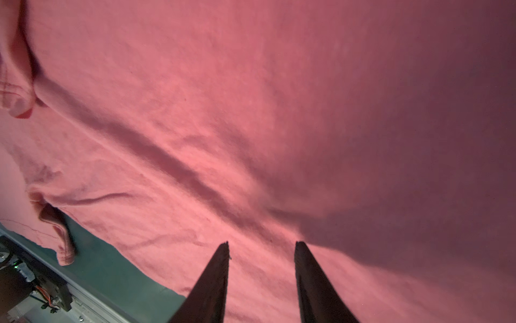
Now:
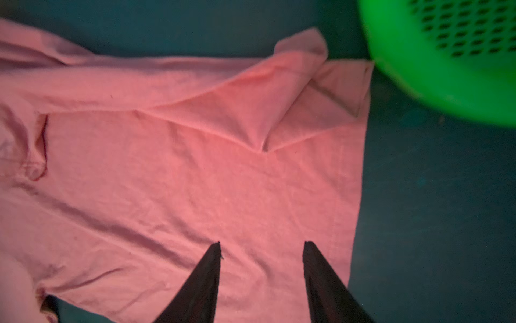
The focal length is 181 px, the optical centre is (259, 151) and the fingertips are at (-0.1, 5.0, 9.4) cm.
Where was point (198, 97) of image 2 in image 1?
out of view
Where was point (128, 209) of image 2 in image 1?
[135, 96]
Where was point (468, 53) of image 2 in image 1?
out of view
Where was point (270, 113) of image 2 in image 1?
out of view
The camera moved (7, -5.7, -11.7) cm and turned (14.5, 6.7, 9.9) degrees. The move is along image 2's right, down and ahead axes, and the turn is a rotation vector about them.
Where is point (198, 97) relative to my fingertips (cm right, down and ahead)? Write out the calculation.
In image 1: out of view, so can't triangulate
Depth by eye ≈ 18.1 cm
Right of the camera ≈ -6.1 cm
Down from the camera ≈ -5.1 cm
Offset = (right, down, depth) − fingertips = (-6.1, -5.1, 18.1) − (-0.1, 5.0, 9.4) = (-6.0, -10.1, 8.7) cm
Between the fingers? no
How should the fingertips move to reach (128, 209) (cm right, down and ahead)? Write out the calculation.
In image 1: (135, 96)
Lens distortion: small, but non-square pixels can throw off triangulation
Depth by eye ≈ 22.4 cm
Right of the camera ≈ -16.2 cm
Down from the camera ≈ 6.8 cm
Offset = (right, down, depth) − fingertips = (-16.2, 6.8, 22.4) − (-0.1, 5.0, 9.4) = (-16.1, 1.8, 13.0) cm
Between the fingers? no
